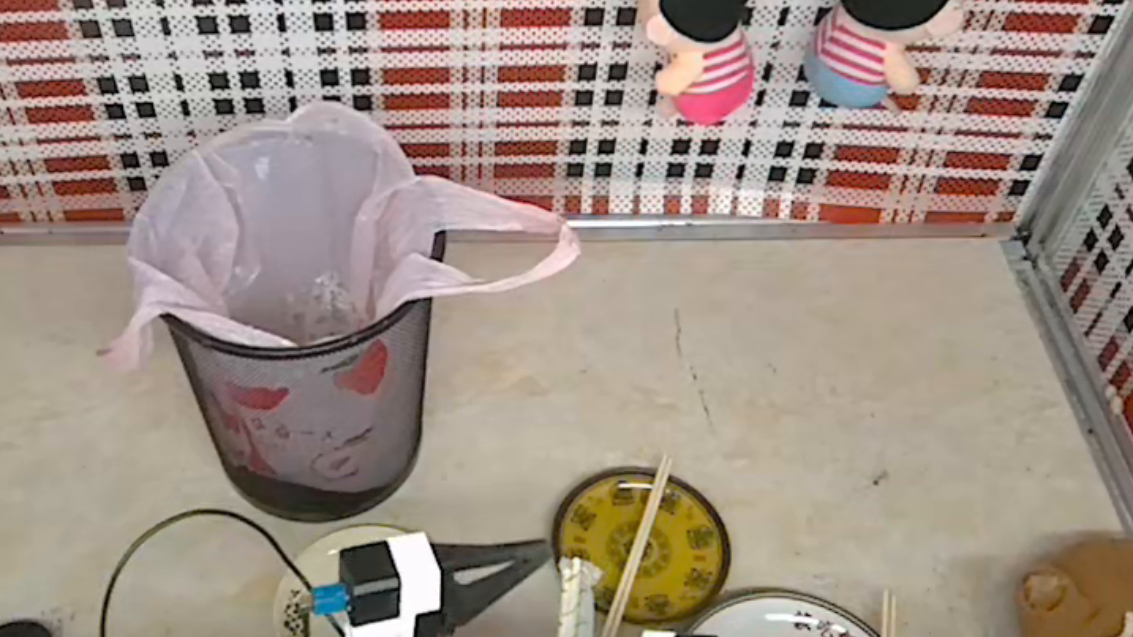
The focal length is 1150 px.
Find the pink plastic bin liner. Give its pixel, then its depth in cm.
(312, 222), 96.0 cm
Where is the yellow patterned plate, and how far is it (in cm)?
(685, 566), 98.3 cm
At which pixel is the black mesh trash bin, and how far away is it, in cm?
(304, 429), 88.8 cm
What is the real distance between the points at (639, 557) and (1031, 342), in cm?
48.5
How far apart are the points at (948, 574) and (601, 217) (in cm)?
52.0
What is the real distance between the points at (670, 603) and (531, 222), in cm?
34.5
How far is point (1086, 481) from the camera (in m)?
1.035
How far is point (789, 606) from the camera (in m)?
0.938
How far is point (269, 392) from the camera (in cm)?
85.0
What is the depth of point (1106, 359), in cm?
116.0
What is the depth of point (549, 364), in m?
1.128
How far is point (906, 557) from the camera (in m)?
0.989
